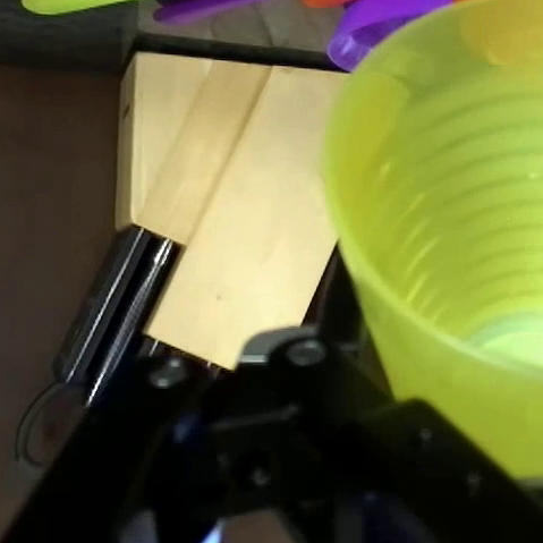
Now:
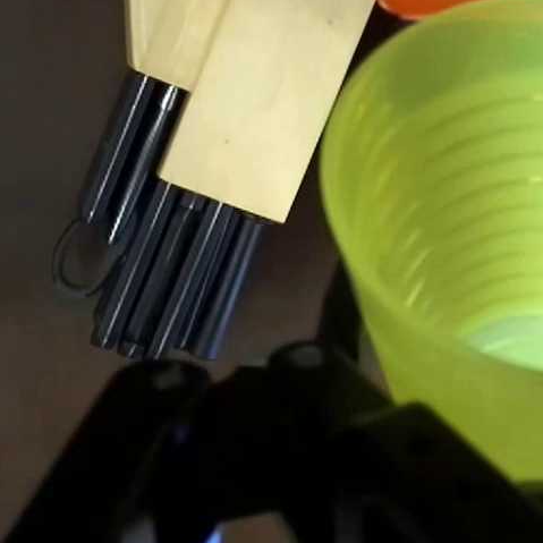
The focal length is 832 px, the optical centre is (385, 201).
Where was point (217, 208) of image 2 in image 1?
[205, 367]
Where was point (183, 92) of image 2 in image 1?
[177, 246]
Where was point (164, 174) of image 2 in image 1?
[152, 330]
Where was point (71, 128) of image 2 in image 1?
[51, 293]
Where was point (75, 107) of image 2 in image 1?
[57, 271]
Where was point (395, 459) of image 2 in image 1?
on the gripper
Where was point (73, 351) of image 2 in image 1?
out of view
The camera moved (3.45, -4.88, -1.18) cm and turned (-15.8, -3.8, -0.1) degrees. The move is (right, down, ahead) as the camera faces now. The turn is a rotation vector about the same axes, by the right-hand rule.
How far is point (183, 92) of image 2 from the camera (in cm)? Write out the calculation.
Match in image 1: (177, 246)
Lens distortion: small
Corrected for the turn = (177, 246) rotated by (15.8, 3.8, 0.1) degrees = (231, 14)
Shift in y = 14 - 92 = -78 px
Pixels from centre = 14 - 201 = -187 px
Depth = (focal length * move down - pixels from centre * move ahead) / shift = (832 * (-4.88) - (-187) * (-1.18)) / (-78) = (-4060.16 - 220.66) / (-78) = -4280.82 / (-78) = 54.9 cm
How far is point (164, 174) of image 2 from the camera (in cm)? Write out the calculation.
Match in image 1: (152, 330)
Lens distortion: small
Corrected for the turn = (152, 330) rotated by (15.8, 3.8, 0.1) degrees = (212, 98)
Shift in y = 98 - 174 = -76 px
Pixels from centre = 98 - 201 = -103 px
Depth = (focal length * move down - pixels from centre * move ahead) / shift = (832 * (-4.88) - (-103) * (-1.18)) / (-76) = (-4060.16 - 121.54) / (-76) = -4181.7 / (-76) = 55.0 cm
